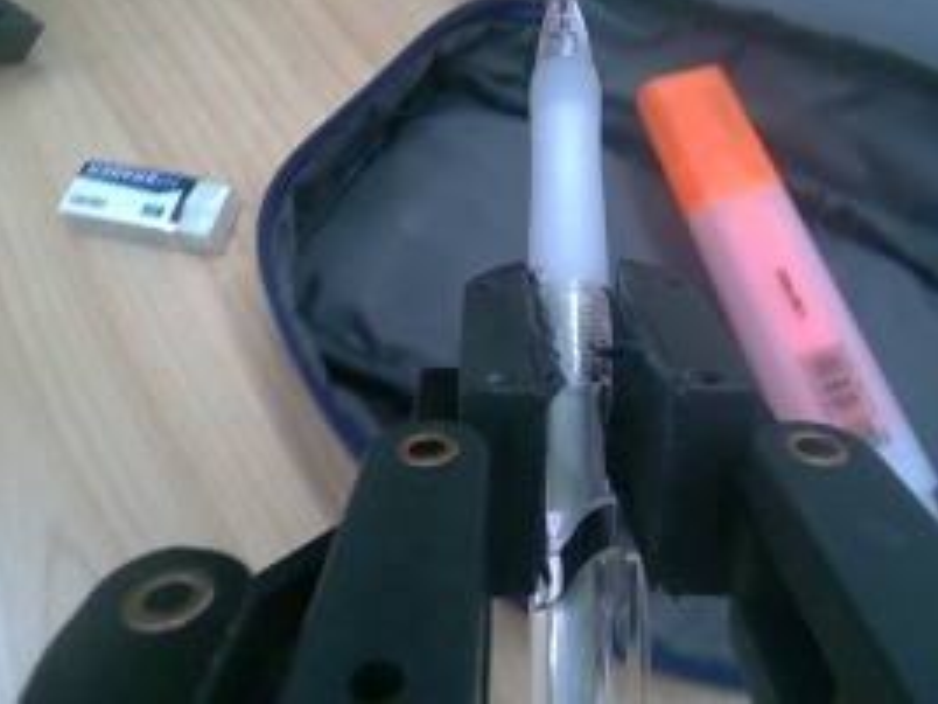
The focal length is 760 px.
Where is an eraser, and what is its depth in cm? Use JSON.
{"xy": [134, 204], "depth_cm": 20.1}
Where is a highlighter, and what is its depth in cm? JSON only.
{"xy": [824, 387], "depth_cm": 16.1}
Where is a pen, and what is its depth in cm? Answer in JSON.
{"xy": [586, 607], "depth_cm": 8.3}
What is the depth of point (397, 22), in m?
0.252
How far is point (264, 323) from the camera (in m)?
0.196
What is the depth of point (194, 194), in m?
0.203
